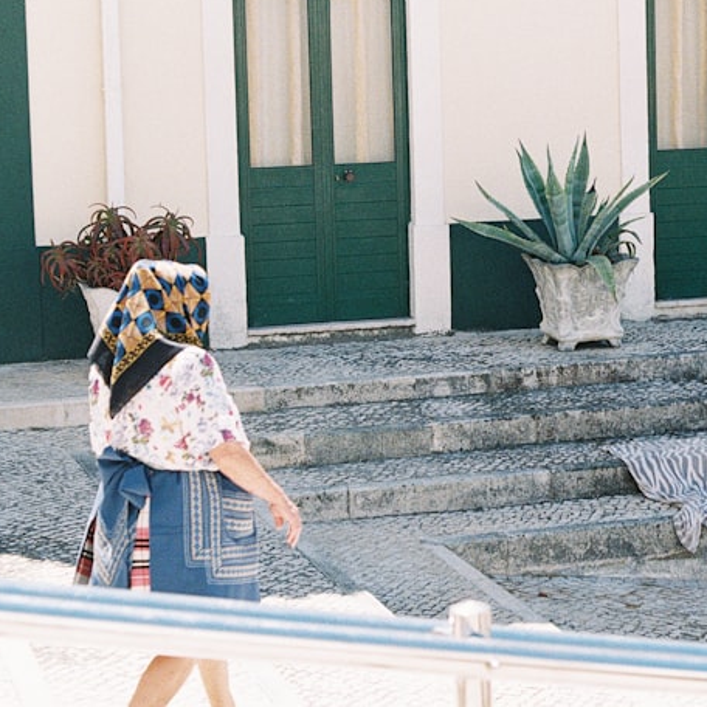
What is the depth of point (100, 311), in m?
10.773
